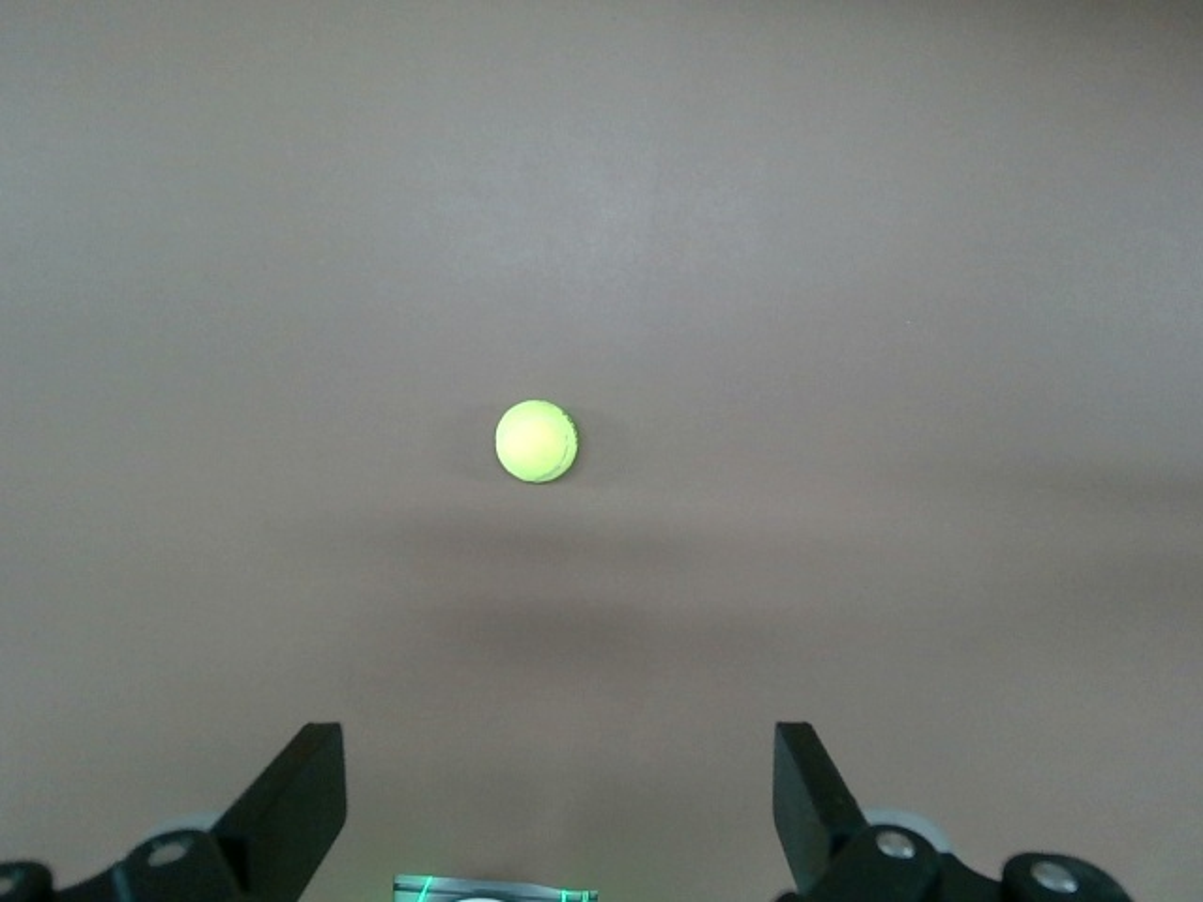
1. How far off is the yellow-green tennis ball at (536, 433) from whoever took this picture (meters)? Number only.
0.564
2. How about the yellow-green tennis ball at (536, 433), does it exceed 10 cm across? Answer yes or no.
No.
